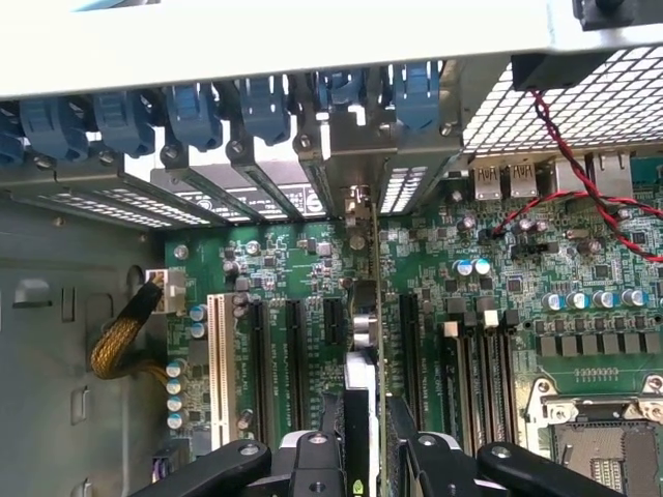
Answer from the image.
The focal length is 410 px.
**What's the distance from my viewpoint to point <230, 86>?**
11.1 centimetres

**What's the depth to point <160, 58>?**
7.9 centimetres

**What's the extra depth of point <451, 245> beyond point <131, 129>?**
11.1 centimetres

